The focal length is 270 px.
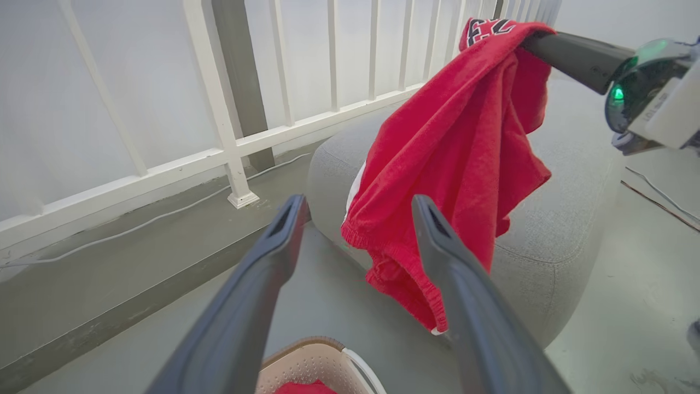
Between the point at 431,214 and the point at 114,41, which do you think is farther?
the point at 114,41

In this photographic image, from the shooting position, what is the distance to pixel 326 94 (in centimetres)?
119.5

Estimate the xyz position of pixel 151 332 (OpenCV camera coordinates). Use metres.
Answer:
(-0.429, 0.315, 0.564)

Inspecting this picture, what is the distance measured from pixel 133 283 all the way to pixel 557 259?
0.802 m

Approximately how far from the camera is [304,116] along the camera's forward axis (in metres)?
1.157

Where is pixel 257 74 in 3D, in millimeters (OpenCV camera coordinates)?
(-301, -379, 882)

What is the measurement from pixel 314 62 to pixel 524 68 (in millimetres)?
1015

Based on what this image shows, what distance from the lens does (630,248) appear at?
2.495 ft

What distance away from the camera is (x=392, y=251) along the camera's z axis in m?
0.240

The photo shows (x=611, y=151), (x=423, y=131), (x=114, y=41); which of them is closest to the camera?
(x=423, y=131)

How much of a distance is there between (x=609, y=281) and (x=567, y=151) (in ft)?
1.468

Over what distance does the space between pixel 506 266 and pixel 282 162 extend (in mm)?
848

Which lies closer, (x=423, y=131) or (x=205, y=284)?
(x=423, y=131)

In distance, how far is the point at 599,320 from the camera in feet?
1.924

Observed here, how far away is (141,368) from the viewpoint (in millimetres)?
507

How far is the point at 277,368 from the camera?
1.351ft

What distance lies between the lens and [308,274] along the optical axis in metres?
0.693

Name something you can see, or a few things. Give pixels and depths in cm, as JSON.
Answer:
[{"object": "seat", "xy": [563, 185], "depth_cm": 42.7}, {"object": "jersey", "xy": [454, 143], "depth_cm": 20.5}]
